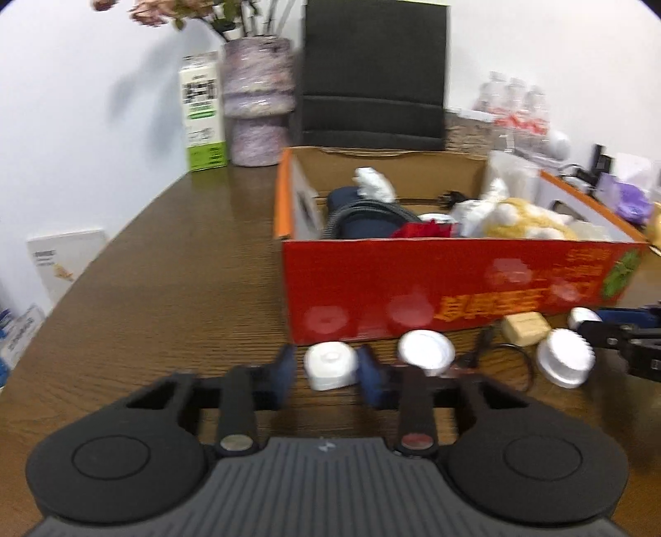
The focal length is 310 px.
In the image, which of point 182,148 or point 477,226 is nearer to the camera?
point 477,226

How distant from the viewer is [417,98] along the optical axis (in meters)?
0.468

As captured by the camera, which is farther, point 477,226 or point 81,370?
point 477,226

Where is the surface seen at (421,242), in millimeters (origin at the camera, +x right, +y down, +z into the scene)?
(45, -16, 144)

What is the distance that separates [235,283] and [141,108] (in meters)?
0.614

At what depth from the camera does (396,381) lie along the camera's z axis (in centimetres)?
9.6

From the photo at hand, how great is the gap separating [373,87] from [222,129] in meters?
0.289

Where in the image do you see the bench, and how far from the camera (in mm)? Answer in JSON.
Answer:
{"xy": [174, 289], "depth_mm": 233}

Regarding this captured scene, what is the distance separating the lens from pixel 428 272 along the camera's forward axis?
0.513 feet

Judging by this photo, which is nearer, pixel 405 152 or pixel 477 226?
pixel 477 226

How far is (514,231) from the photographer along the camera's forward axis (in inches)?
8.77

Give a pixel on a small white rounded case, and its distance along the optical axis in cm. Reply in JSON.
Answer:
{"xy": [329, 367], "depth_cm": 15.7}

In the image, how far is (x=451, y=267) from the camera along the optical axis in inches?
6.13

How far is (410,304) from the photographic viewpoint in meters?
0.169

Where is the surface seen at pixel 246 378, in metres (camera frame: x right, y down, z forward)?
(-0.025, 0.031, 0.089)

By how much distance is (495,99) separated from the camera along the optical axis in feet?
1.700

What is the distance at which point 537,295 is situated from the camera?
18.1cm

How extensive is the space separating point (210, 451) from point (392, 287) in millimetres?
124

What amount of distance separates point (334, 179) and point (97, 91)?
0.684m
